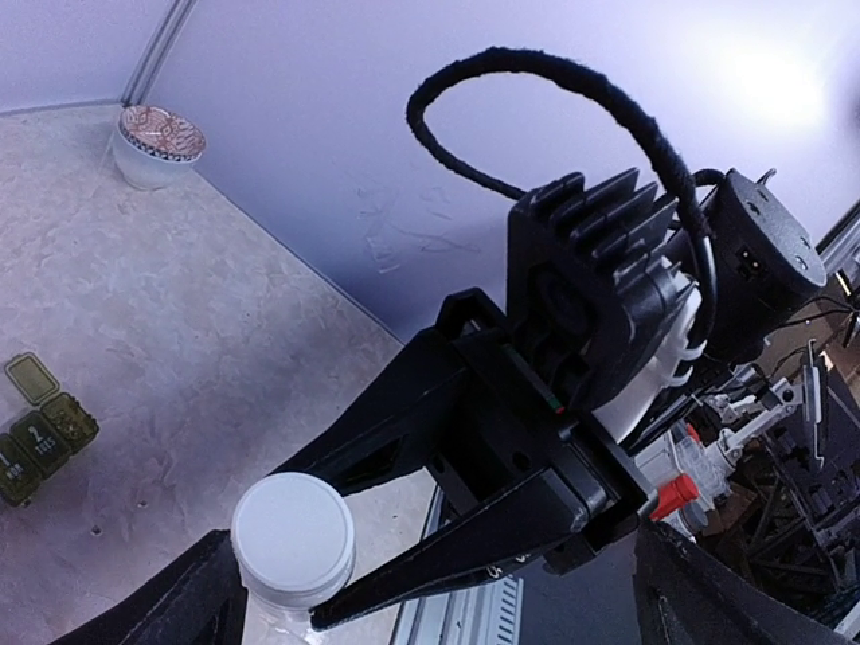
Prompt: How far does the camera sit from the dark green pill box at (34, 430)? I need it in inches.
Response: 8.7

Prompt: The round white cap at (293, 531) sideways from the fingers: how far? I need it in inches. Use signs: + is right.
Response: -1.3

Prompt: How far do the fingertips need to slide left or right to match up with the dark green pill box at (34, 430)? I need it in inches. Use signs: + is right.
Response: -9.9

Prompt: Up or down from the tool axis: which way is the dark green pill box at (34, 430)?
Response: down

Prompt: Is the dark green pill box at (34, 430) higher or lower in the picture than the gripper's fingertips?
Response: higher

